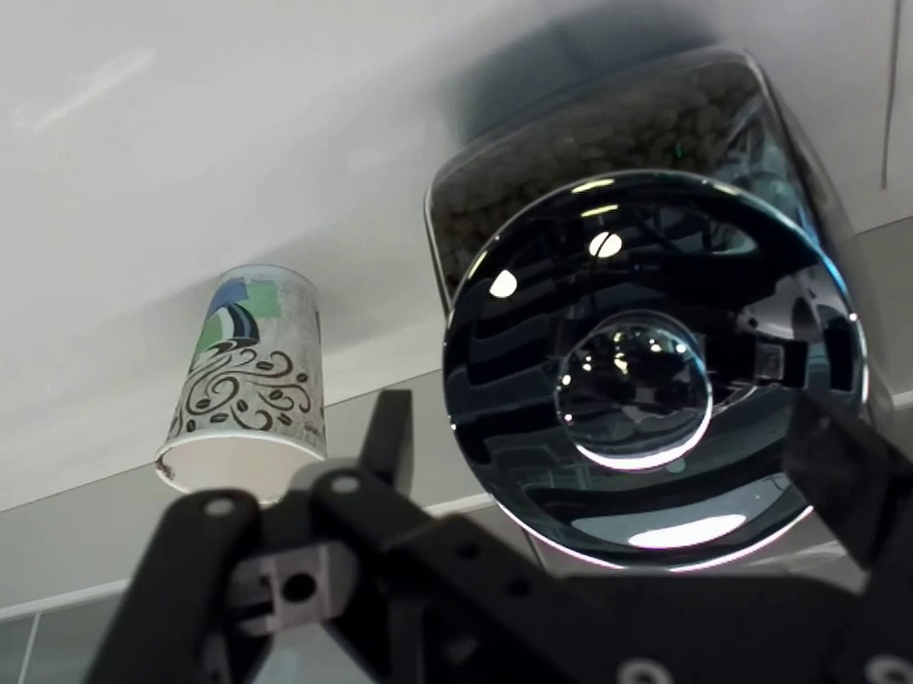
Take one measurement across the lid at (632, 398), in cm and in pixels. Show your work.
True size ≈ 12.3 cm
Edge pixels: (556, 545), (741, 191)
Apparent size = √((741 - 556)² + (545 - 191)²) = 399 px
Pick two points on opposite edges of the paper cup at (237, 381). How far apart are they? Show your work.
True size ≈ 7.2 cm
Edge pixels: (191, 365), (324, 411)
Apparent size = √((324 - 191)² + (411 - 365)²) = 141 px
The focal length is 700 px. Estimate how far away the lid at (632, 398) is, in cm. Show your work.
Distance from the camera = focal length · true size / apparent size = 700 · 12.3 / 399 = 21.6 cm
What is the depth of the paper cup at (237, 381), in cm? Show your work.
Distance from the camera = focal length · true size / apparent size = 700 · 7.2 / 141 = 35.7 cm
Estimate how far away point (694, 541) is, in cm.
21.5
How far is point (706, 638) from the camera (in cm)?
8.4
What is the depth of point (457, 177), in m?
0.270
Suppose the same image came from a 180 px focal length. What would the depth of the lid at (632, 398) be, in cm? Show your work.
Distance from the camera = focal length · true size / apparent size = 180 · 12.3 / 399 = 5.5 cm
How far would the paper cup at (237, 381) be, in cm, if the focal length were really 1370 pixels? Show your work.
Distance from the camera = focal length · true size / apparent size = 1370 · 7.2 / 141 = 70.0 cm
